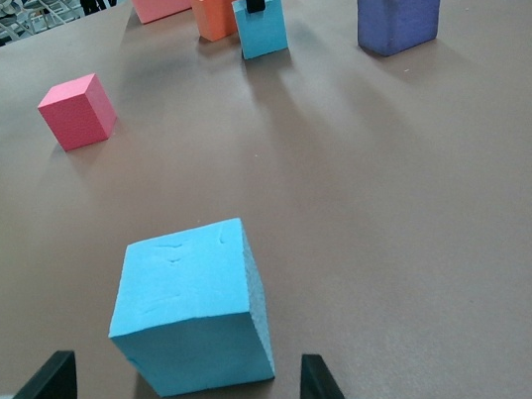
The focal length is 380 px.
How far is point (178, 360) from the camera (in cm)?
18.2
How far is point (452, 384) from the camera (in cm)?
17.0
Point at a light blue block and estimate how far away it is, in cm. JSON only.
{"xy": [262, 28], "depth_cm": 49.6}
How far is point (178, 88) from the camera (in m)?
0.517
